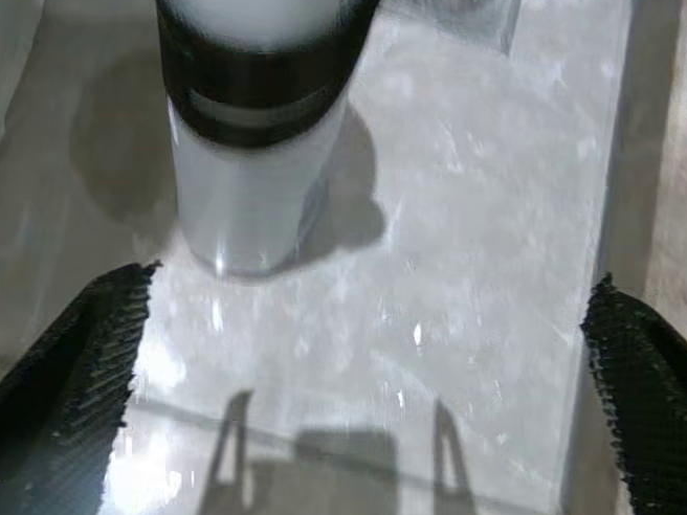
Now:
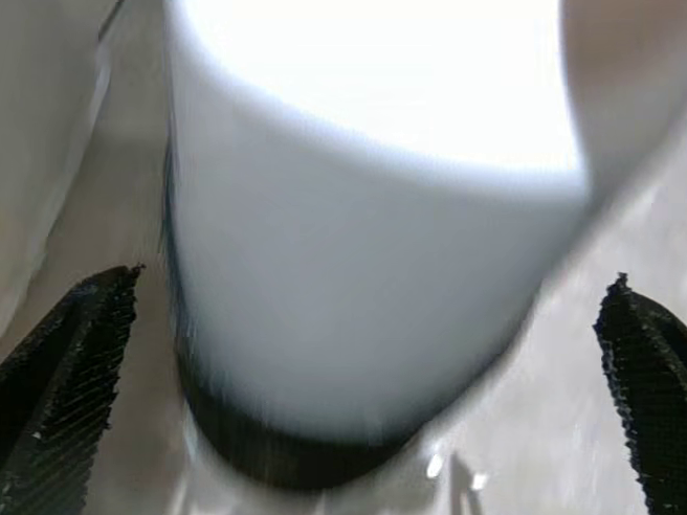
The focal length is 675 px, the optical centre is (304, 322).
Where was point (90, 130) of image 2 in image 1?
[40, 9]
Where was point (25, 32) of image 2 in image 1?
out of view
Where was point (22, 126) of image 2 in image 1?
out of view
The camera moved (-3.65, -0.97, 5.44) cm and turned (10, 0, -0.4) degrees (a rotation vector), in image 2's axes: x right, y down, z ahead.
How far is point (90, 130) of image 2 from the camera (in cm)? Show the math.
In image 1: (40, 9)
Lens distortion: small
With the camera's turn undone = (40, 9) rotated by (-10, 0, 0.4) degrees = (58, 141)
Shift in x = 58 - 90 = -32 px
Pixels from centre = 58 - 304 = -246 px
Depth = (focal length × move right - pixels from centre × move ahead) / shift = (675 × (-3.65) - (-246) × 5.44) / (-32) = (-2463.75 - (-1338.24)) / (-32) = -1125.51 / (-32) = 35.2 cm
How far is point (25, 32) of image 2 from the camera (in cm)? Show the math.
In image 1: out of view, so can't triangulate
Depth by eye ≈ 26.9 cm
